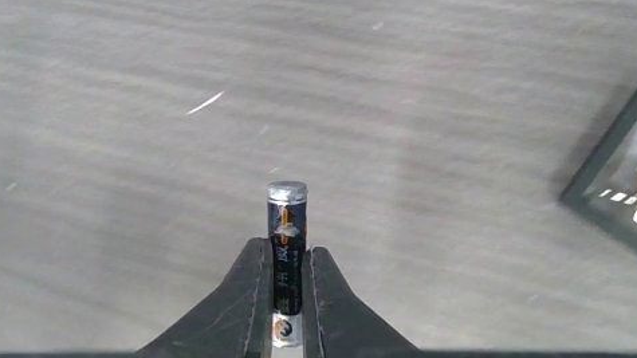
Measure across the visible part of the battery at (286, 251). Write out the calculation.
Real span ≈ 3.9 cm
Edge pixels: (286, 181), (286, 345)
Span in pixels = 345 - 181 = 164 px
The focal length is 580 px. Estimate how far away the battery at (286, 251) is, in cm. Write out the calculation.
Distance from the camera = focal length × real span / span in pixels = 580 × 3.9 / 164 = 13.8 cm
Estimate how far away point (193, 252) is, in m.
0.359
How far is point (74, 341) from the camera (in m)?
0.385
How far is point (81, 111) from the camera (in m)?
0.388
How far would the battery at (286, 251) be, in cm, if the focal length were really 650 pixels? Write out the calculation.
Distance from the camera = focal length × real span / span in pixels = 650 × 3.9 / 164 = 15.5 cm
